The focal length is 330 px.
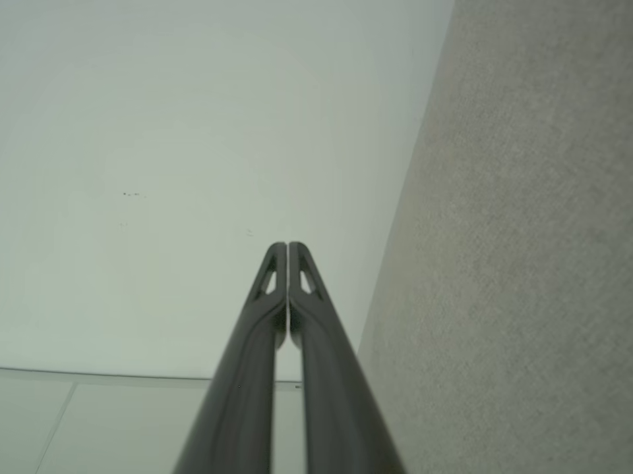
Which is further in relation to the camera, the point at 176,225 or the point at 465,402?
the point at 176,225

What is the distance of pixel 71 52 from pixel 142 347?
0.750 m

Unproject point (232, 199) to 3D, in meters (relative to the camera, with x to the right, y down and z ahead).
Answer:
(-0.179, -0.081, 0.668)

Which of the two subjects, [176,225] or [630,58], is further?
[176,225]

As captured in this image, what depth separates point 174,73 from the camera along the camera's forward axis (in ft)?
1.710

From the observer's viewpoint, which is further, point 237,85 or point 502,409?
point 237,85

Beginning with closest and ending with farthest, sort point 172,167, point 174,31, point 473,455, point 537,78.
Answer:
point 537,78, point 473,455, point 174,31, point 172,167

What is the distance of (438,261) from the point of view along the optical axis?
306mm

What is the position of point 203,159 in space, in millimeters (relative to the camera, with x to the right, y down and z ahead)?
(-224, -155, 614)

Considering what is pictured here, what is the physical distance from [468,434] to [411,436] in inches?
4.76

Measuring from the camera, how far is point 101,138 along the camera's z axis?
1.901 ft

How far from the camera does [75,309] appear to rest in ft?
2.719

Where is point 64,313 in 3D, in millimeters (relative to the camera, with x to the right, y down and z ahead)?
(-714, 217, 834)

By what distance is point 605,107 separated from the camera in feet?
0.504

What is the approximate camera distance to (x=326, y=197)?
2.200 feet

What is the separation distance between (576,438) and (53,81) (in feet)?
2.610

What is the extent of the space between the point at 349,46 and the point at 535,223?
0.437 metres

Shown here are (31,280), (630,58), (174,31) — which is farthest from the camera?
(31,280)

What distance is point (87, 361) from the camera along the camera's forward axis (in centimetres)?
88.1

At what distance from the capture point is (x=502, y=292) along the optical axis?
0.220 m

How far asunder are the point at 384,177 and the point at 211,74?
368 mm

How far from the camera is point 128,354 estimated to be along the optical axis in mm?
876

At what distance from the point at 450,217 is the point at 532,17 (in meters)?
0.147
